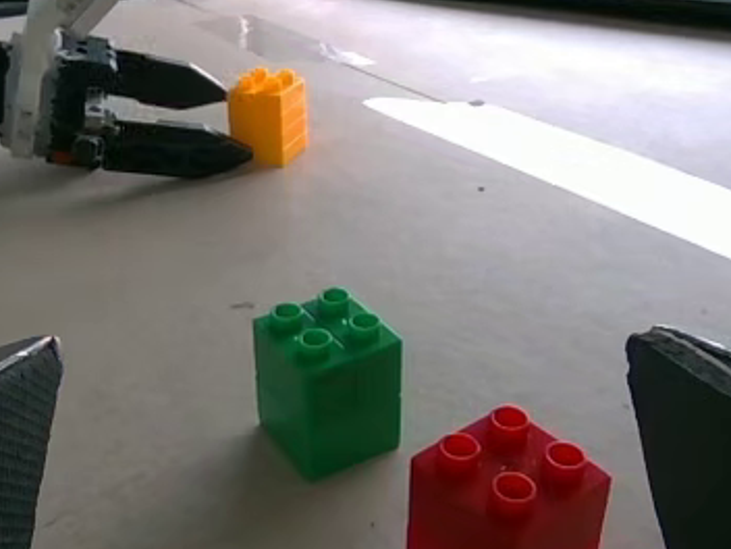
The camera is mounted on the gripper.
Next, the distance between the surface at x=547, y=165 and the surface at x=1, y=400. In cm, please. Roughly is fine. Around 35 cm, point to point.
How far away does the surface at x=441, y=277 sit from the point where this was shot in cm? Roughly is fine. About 32 cm from the camera.
Under 40 cm from the camera, the surface at x=719, y=96? nope
Depth check: which is nearer the camera, the surface at x=547, y=165 or the surface at x=1, y=400? The surface at x=1, y=400, I think.
